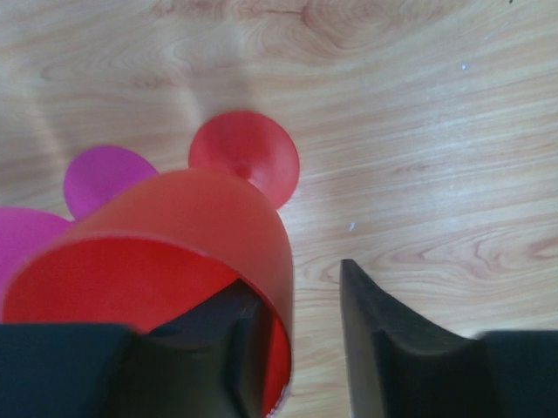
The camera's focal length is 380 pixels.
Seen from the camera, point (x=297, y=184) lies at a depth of 25.8 centimetres.
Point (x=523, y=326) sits 28.6 centimetres from the camera.
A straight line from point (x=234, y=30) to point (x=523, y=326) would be 30.8 centimetres long.
